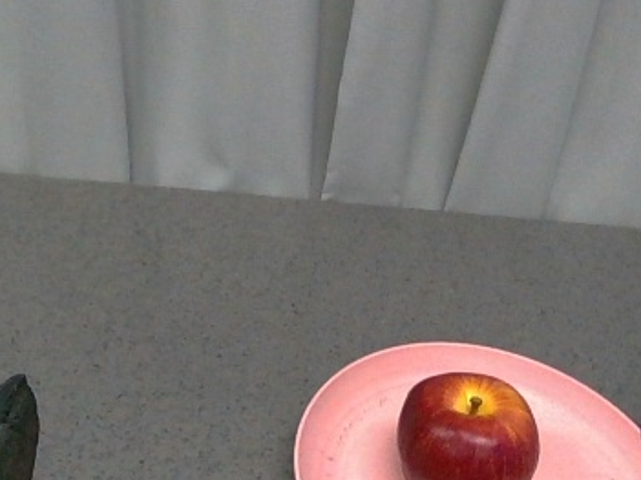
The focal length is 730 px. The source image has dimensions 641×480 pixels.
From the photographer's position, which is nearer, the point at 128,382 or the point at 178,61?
the point at 128,382

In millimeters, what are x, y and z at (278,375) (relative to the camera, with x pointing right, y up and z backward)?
(-31, -98, -523)

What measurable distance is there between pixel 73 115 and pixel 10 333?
0.877 feet

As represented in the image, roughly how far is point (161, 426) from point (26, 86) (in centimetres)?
40.5

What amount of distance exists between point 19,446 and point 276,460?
0.381 m

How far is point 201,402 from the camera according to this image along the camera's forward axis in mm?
490

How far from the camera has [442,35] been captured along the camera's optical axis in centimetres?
67.7

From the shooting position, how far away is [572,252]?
2.368 feet

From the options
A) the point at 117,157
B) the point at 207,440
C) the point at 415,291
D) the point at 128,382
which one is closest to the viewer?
the point at 207,440

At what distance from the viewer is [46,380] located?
0.493 m

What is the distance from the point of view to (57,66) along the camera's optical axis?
2.268 feet

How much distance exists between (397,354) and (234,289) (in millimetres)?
163

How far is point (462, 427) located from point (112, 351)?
0.267 meters

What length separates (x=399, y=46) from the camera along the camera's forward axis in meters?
0.667

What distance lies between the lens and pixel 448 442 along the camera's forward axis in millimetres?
389

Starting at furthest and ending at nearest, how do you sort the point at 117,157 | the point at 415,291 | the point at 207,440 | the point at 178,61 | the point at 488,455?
the point at 117,157 > the point at 178,61 > the point at 415,291 > the point at 207,440 > the point at 488,455

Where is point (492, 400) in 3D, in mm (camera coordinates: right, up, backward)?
(94, -89, -406)

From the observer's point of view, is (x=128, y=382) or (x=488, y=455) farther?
(x=128, y=382)

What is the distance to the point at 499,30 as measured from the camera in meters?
0.651

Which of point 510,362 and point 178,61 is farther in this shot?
point 178,61

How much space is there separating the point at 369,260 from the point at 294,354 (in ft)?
0.514

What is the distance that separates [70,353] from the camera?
0.520 metres

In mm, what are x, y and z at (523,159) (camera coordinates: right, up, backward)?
(196, 78, -730)
